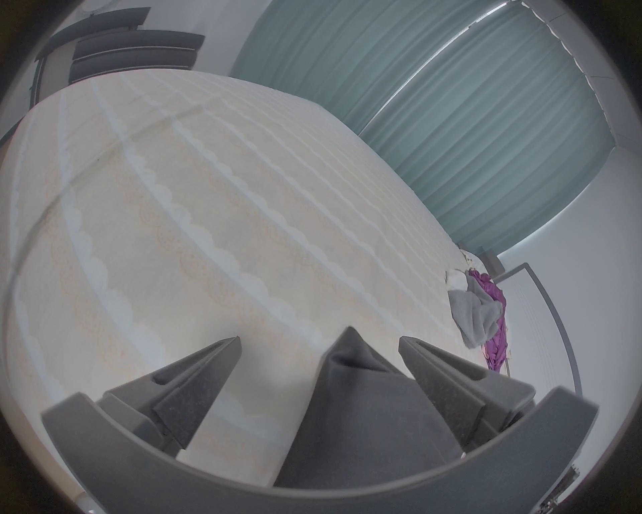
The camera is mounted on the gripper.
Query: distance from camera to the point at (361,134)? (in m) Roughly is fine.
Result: 1.22 m
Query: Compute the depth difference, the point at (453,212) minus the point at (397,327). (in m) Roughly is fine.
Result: 1.07 m
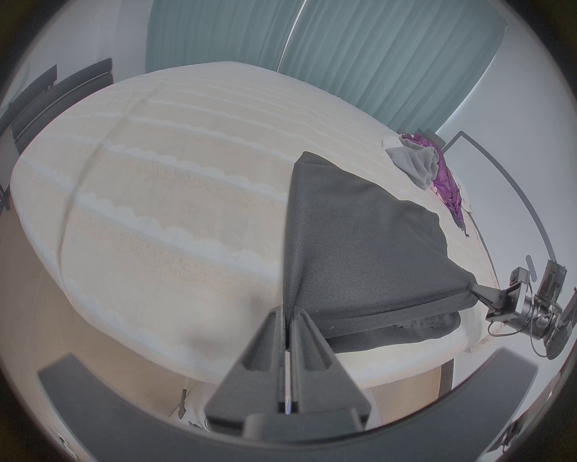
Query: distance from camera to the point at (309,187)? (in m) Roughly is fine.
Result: 0.16 m
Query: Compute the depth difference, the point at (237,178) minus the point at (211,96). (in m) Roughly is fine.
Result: -0.10 m
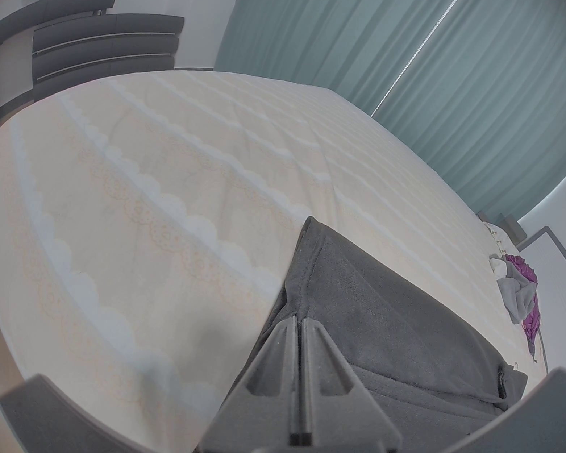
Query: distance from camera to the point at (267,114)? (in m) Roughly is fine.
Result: 0.29 m
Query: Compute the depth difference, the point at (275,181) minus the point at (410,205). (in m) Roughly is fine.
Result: -0.13 m
